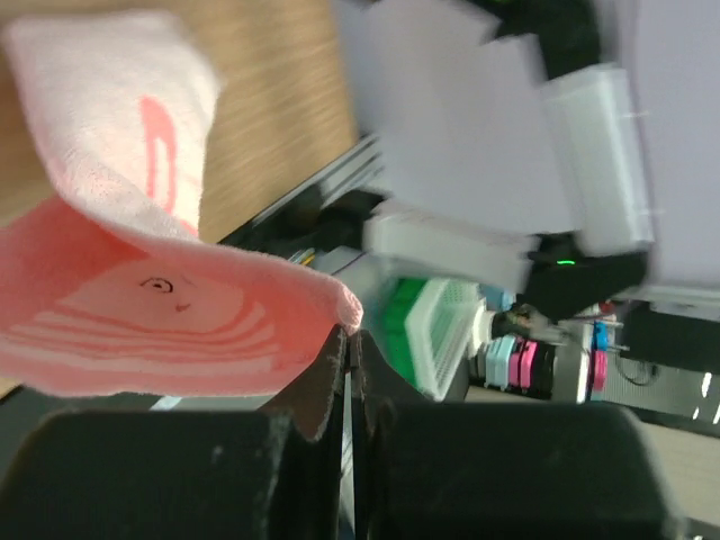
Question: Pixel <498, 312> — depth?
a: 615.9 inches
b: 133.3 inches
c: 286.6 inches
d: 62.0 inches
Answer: d: 62.0 inches

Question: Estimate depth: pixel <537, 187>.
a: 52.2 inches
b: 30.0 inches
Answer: b: 30.0 inches

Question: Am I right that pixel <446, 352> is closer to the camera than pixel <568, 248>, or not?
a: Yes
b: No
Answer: b: No

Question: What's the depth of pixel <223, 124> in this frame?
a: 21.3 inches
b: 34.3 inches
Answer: a: 21.3 inches

